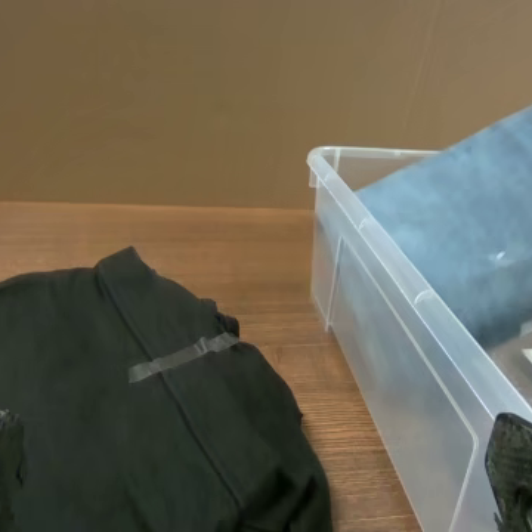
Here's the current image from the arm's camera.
Input: Which half of the frame is the better place to drop a tool that must not touch the part of the jeans at (512, 222), right or left? Format: JSON
Output: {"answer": "left"}
Input: Suppose the jeans at (512, 222) gets nudged to the right in the picture; would it end up more centred? Format: JSON
Output: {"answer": "no"}
